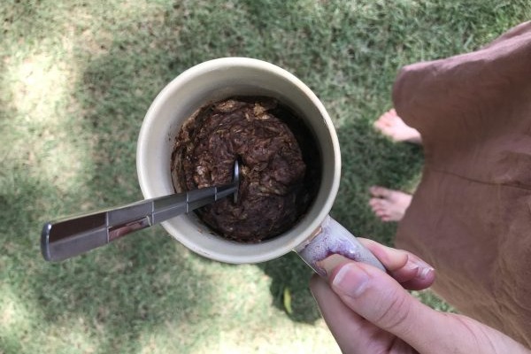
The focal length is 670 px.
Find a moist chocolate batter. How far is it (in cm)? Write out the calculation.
Location: (258, 165)
Edges: (198, 112), (297, 219)
Size in pixels = √((297 − 198)² + (219 − 112)²) = 146 px
True size ≈ 6.8 cm
Depth = focal length × true size ÷ size in pixels = 670 × 6.8 ÷ 146 = 31.2 cm
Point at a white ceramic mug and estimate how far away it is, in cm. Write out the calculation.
Location: (227, 86)
Edges: (170, 82), (380, 268)
Size in pixels = √((380 − 170)² + (268 − 82)²) = 281 px
True size ≈ 11.8 cm
Depth = focal length × true size ÷ size in pixels = 670 × 11.8 ÷ 281 = 28.1 cm
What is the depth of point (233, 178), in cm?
31.8
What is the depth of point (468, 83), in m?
0.344
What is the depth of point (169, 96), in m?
0.277
